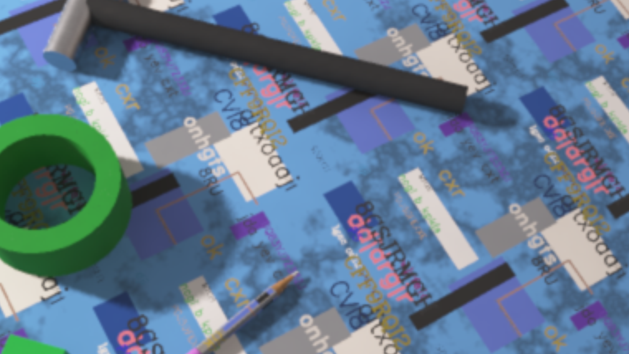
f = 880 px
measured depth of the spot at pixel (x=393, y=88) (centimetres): 73
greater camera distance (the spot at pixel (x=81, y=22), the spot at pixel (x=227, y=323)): spot at pixel (x=81, y=22)
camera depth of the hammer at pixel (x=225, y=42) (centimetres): 74
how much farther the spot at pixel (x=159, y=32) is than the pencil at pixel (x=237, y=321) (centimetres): 10
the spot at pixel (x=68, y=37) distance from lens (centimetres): 73
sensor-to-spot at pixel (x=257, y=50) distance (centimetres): 74
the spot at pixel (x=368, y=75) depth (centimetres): 73
